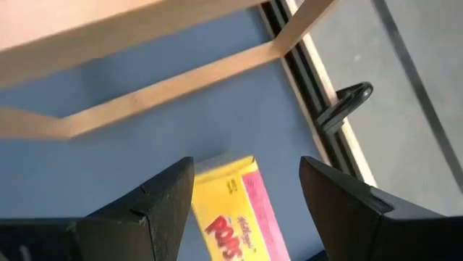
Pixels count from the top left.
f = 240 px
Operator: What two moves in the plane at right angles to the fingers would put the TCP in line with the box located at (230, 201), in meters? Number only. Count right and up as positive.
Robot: (-0.010, -0.034)
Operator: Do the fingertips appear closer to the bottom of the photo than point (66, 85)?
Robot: yes
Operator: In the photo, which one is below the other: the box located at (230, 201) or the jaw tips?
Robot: the box located at (230, 201)
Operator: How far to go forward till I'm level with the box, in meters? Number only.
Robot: 0.020
